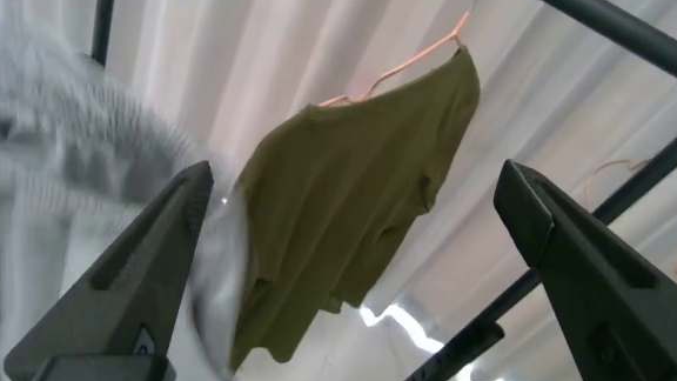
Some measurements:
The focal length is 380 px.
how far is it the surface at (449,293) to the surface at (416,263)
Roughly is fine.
8in
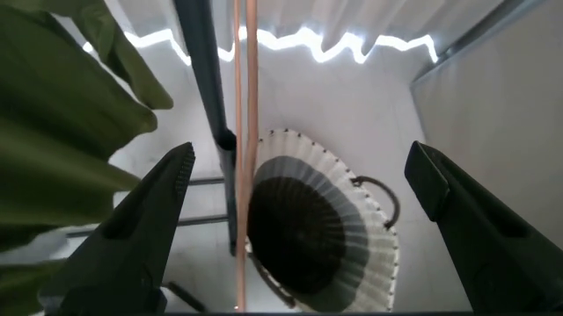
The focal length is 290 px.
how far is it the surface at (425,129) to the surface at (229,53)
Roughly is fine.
37in
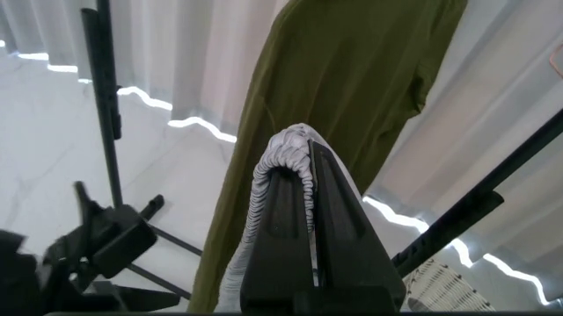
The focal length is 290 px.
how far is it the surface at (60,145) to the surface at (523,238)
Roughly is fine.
79in
